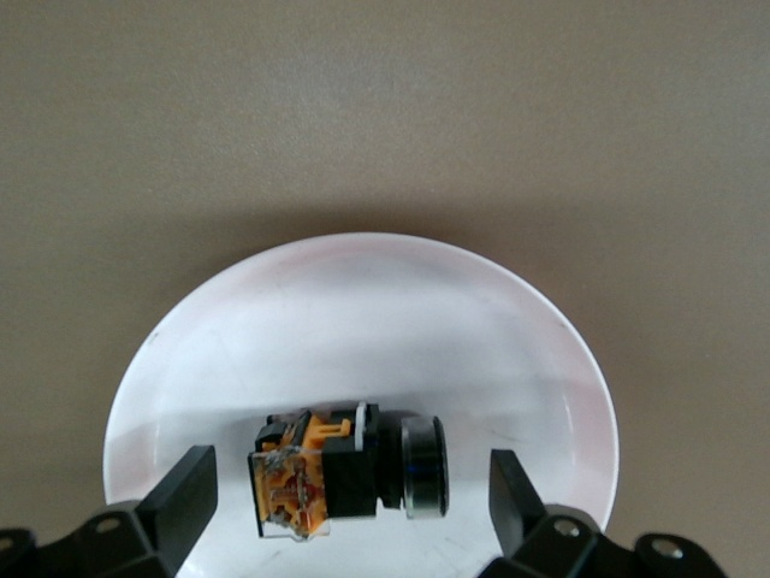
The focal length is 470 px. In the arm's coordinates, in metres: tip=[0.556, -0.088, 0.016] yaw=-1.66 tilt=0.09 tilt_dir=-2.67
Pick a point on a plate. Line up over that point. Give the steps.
Plate: at (397, 322)
Spot straight below the gripper: (357, 460)
Offset right in the image ≈ 0.016 m
Offset up in the image ≈ 0.045 m
Image right, in the arm's axes = (cos(yaw), sin(yaw)) = (cos(-1.66), sin(-1.66)) = (-0.089, -0.996)
Image up, in the arm's axes = (-sin(yaw), cos(yaw)) = (0.996, -0.089)
Move = offset right × image right + offset up × image up = 0.016 × (-0.089, -0.996) + 0.045 × (0.996, -0.089) = (0.043, -0.020) m
New position = tip + move = (0.556, -0.088) + (0.043, -0.020) = (0.599, -0.108) m
Length of the move = √(0.043² + (-0.020)²) = 0.047 m
Already lined up (within 0.02 m)? 0.047 ≥ 0.02, so no
